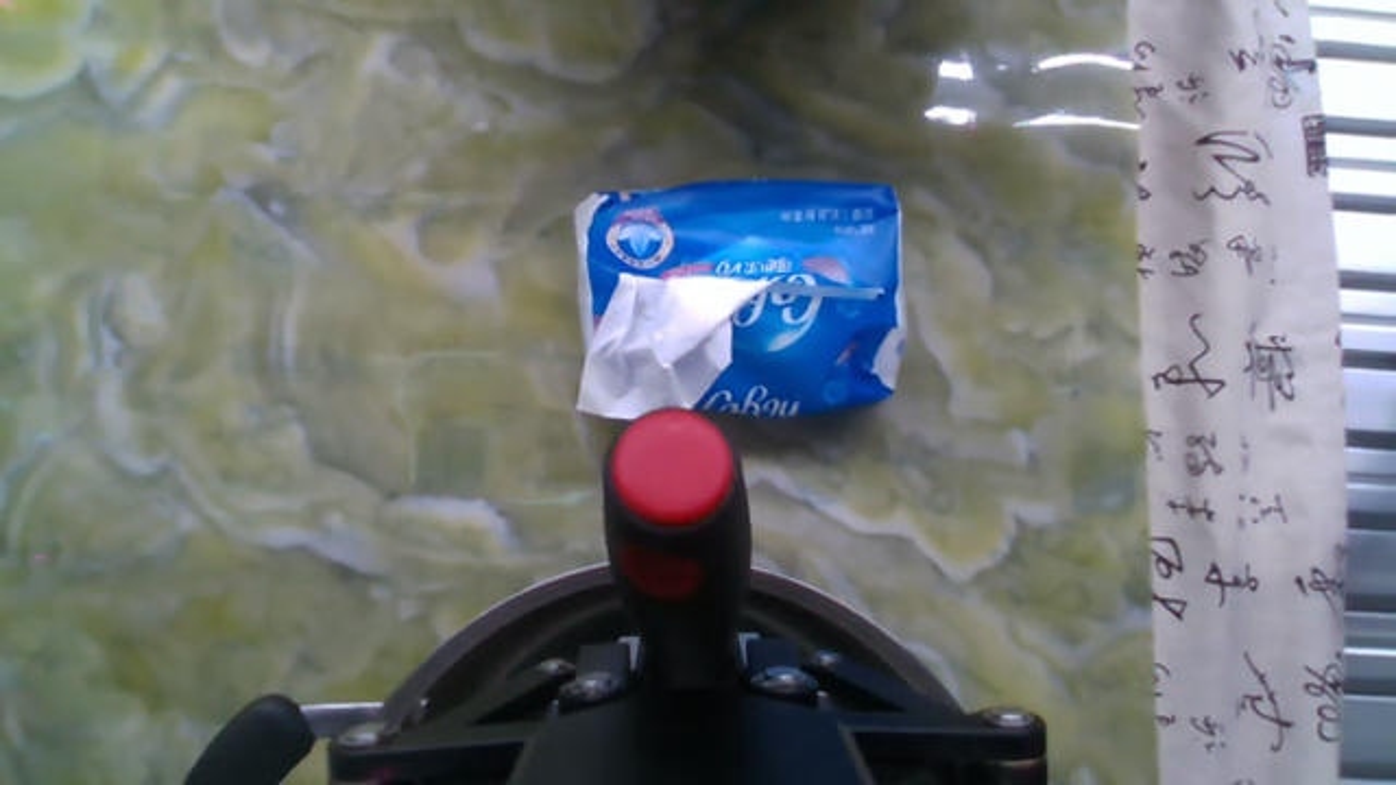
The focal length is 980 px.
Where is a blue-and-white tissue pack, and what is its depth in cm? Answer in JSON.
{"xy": [744, 312], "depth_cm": 42.8}
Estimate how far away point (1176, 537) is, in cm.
47.1
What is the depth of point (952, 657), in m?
0.464
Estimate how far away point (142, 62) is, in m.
0.469
